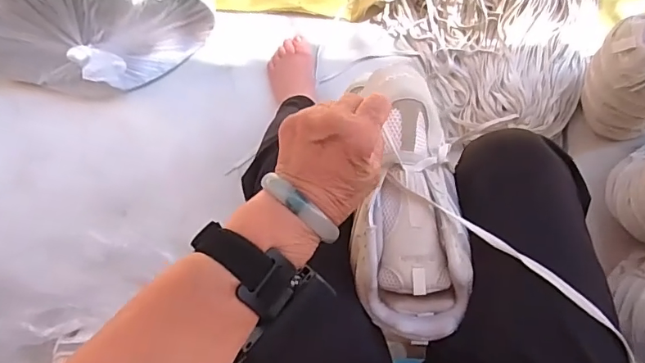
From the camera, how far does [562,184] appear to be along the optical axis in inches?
16.64

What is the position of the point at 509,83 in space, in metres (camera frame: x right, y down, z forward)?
(0.326, -0.169, 0.774)

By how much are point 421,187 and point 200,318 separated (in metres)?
0.214

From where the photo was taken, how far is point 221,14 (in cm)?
91.2

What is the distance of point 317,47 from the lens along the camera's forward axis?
885 mm

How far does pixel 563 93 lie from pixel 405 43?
0.303m

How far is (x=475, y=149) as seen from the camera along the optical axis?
47.0cm

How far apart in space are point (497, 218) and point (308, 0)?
0.649 m

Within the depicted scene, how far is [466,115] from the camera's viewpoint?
0.797m

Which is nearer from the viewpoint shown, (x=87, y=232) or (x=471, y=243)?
(x=471, y=243)

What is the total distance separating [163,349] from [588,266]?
0.349m

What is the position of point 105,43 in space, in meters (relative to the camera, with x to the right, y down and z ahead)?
(-0.349, -0.228, 0.821)

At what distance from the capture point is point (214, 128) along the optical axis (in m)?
0.902

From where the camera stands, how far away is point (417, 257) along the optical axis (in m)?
0.392

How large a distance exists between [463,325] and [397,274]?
3.10 inches

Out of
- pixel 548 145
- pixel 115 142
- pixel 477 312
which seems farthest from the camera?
pixel 115 142

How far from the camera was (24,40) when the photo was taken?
2.787ft

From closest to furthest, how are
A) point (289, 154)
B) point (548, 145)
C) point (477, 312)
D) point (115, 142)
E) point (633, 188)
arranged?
point (289, 154) → point (477, 312) → point (548, 145) → point (633, 188) → point (115, 142)

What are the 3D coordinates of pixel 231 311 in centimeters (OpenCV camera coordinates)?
(-5.1, 7.5, 28.6)

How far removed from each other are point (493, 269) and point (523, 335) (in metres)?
0.057

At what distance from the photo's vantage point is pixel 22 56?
874mm

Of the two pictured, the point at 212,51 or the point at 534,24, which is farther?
the point at 212,51

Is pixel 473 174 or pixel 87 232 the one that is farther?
pixel 87 232
